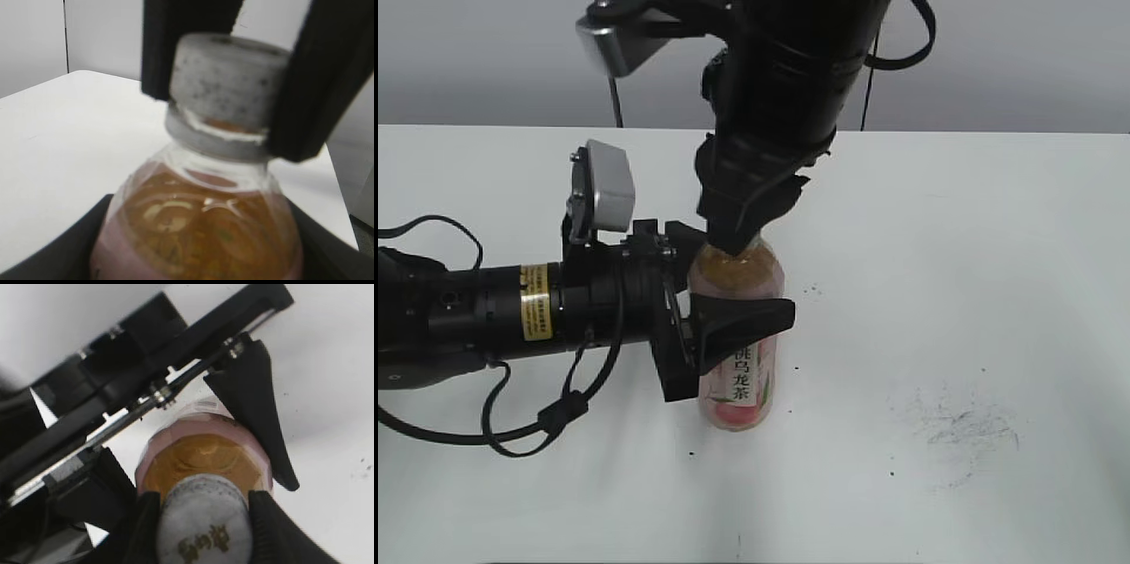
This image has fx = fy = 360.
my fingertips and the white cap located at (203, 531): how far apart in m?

0.022 m

